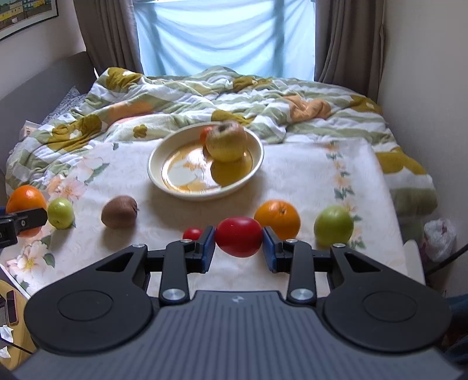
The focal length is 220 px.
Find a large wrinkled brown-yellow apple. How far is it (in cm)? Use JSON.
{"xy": [226, 141], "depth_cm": 33.6}
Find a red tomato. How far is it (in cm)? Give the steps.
Pixel: (239, 236)
Edge pixels: (238, 217), (238, 257)
Size in the image = 257 − 217 = 40 px
Actual size ≈ 2.5 cm
Distance = focal length × actual size / size in the image = 220 × 2.5 / 40 = 13.8 cm
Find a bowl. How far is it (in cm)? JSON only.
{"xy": [187, 135], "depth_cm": 42.2}
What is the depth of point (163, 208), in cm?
31.7
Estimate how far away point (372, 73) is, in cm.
104.5
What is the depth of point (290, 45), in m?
1.254
